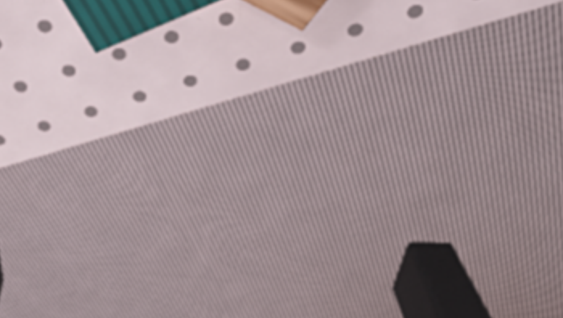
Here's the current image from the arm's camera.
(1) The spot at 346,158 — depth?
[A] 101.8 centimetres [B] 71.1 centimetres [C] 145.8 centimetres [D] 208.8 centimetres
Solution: C
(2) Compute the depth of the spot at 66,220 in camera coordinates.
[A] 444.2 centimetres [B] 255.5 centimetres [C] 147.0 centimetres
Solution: C
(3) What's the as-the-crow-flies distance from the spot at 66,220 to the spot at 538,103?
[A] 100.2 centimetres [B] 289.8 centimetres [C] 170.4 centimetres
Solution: A
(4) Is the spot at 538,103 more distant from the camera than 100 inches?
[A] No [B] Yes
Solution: A
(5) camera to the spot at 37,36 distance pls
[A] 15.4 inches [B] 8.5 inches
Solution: A
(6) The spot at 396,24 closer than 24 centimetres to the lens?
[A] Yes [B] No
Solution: B
